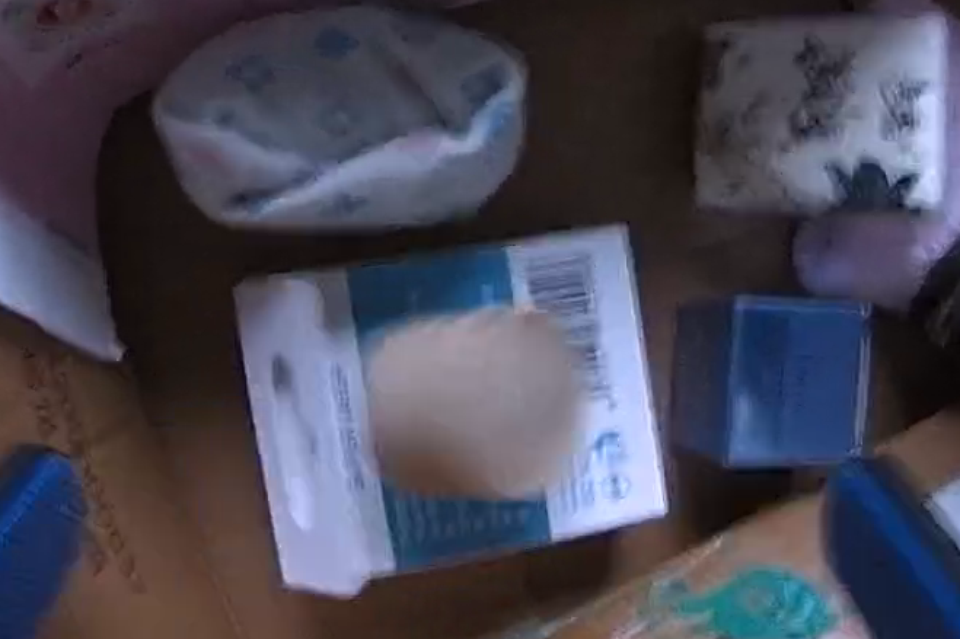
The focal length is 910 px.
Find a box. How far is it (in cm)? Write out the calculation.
Location: (305, 328)
Edges: (257, 444), (647, 383)
Span in the image = sqrt((647 - 257)^2 + (444 - 383)^2) = 395 px
Physical span: about 8.6 cm
Distance from the camera = focal length * physical span / span in the image = 910 * 8.6 / 395 = 19.8 cm
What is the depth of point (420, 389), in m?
0.189
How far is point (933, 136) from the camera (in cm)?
18.9
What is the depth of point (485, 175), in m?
0.183
